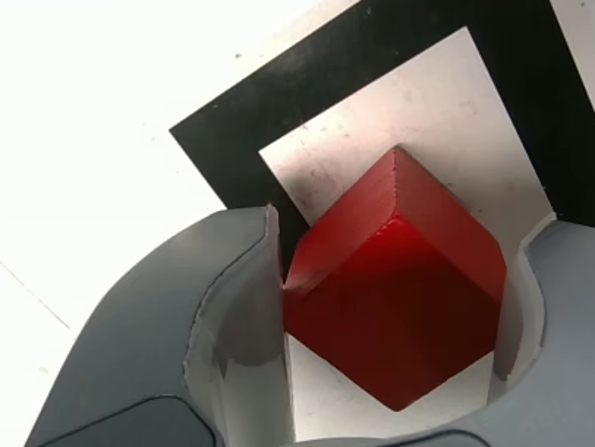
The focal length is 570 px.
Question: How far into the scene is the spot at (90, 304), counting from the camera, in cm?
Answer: 19.2 centimetres

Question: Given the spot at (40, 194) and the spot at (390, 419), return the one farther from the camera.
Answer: The spot at (390, 419)

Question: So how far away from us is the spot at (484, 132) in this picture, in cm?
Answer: 15.3 centimetres

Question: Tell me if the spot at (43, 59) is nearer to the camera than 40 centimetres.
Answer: Yes

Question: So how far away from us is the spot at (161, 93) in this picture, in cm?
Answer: 15.6 centimetres

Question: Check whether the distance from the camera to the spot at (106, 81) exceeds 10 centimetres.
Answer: Yes

